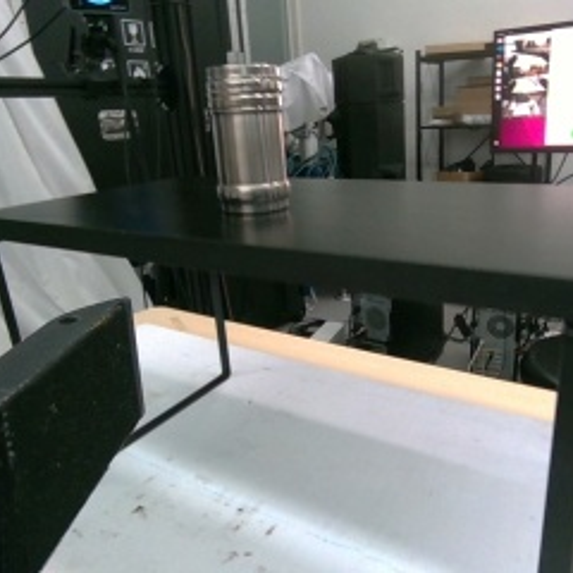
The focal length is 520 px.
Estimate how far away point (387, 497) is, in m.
0.378
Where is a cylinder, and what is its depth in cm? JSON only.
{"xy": [244, 87], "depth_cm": 27.1}
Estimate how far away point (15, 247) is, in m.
1.718
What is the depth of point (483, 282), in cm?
17.7
